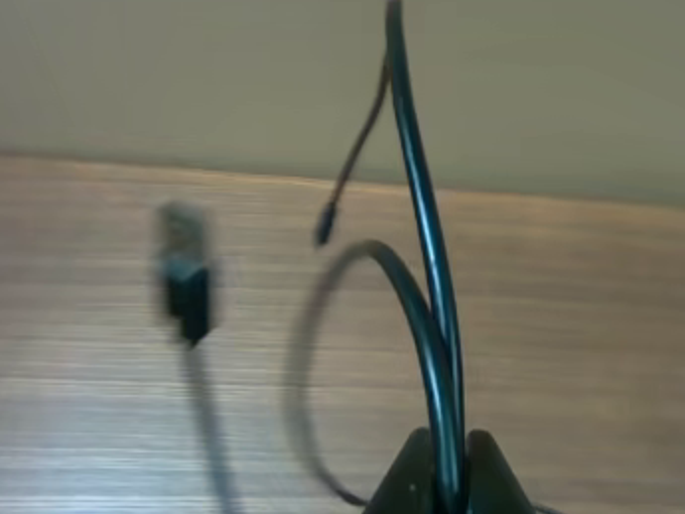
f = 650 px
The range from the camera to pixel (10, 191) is 55.7 centimetres.
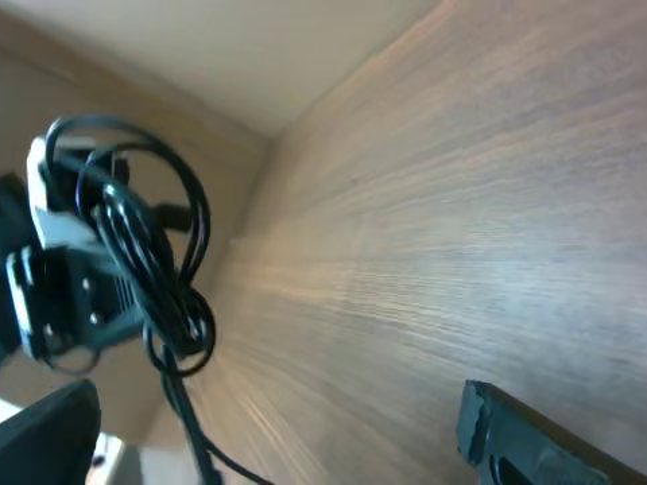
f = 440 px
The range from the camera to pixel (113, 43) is 88.8 centimetres.
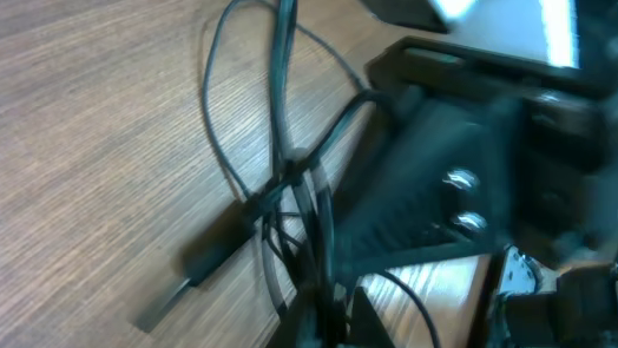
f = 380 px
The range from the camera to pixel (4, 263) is 23.4 centimetres.
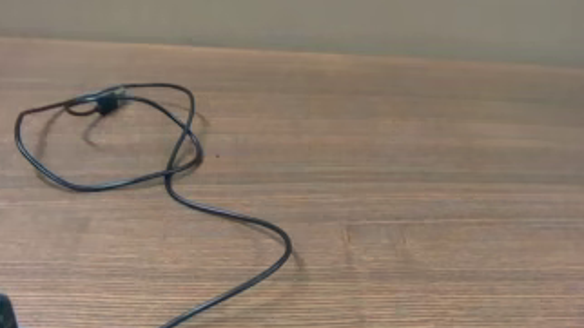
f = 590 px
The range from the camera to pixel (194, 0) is 59.7 centimetres.
